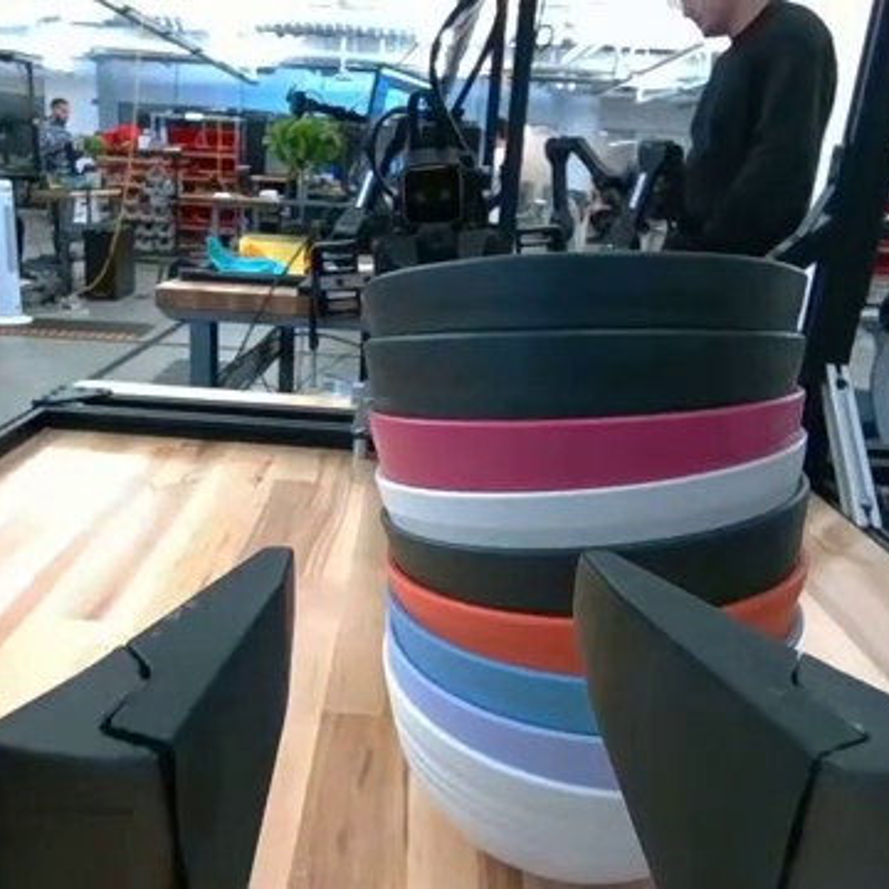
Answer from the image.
the black bowl at 549,292 longest dimension: 5.2 in.
required jaw opening for the black bowl at 549,292: 0.7 in.
